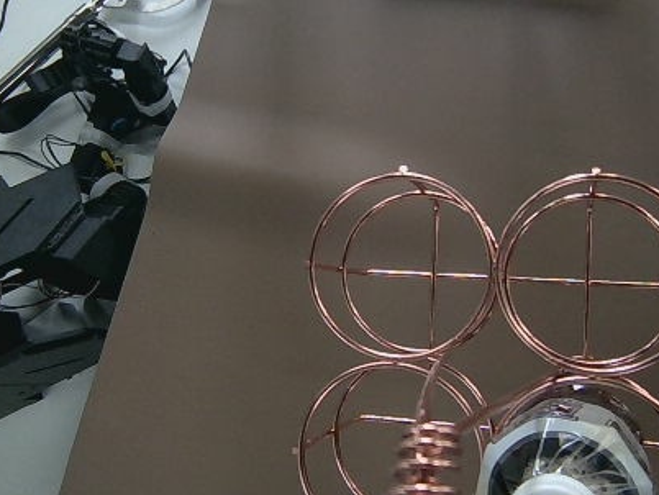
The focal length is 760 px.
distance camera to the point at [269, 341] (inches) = 24.6
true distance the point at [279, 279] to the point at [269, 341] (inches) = 2.0
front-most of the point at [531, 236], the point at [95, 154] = point at [531, 236]
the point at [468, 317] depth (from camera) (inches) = 22.8
